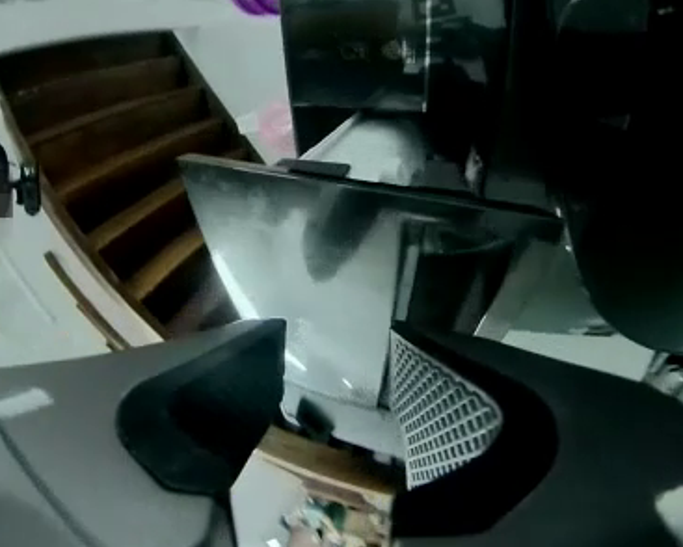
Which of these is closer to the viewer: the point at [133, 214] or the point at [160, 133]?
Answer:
The point at [133, 214].
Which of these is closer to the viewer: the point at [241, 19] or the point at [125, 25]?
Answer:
The point at [125, 25].
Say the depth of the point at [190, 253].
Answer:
Roughly 4.3 ft.
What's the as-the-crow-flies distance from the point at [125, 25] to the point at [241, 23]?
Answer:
Roughly 2.3 ft.
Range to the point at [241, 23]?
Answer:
Roughly 4.0 ft.
